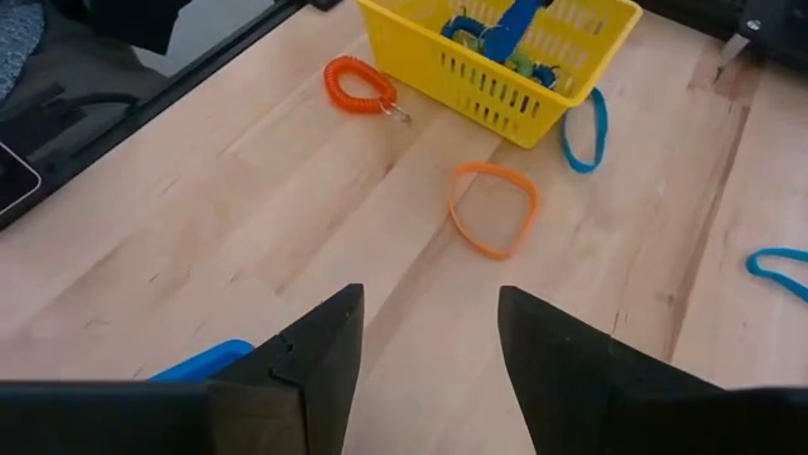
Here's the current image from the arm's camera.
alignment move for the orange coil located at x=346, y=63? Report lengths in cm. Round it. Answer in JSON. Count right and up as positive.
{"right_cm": -5, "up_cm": 6}

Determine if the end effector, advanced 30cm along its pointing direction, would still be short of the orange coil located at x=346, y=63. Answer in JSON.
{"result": false}

